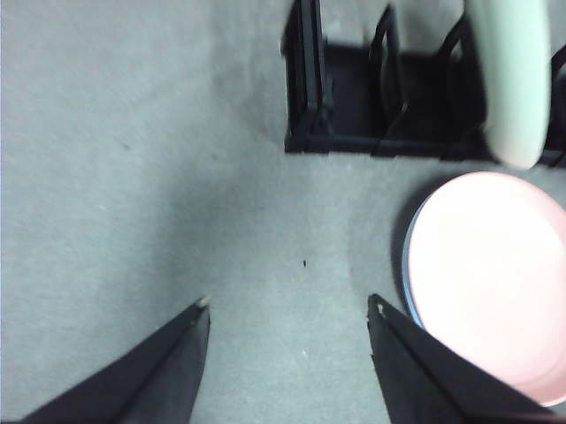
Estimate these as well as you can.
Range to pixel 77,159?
~0.330 meters
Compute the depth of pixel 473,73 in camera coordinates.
~0.352 meters
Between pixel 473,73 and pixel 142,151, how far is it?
~0.294 meters
